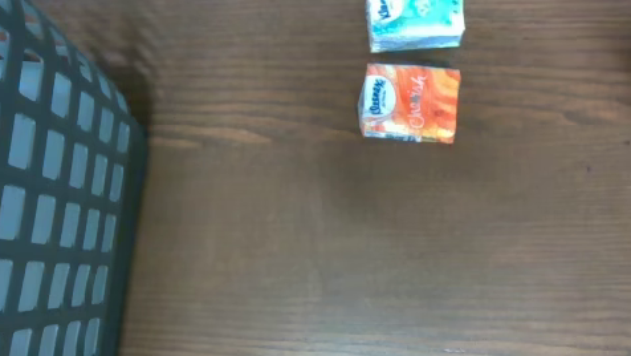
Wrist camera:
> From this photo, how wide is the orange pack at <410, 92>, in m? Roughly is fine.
0.07 meters
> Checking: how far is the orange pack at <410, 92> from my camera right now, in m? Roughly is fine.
0.33 meters
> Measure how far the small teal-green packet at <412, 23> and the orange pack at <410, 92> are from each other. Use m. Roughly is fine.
0.06 meters
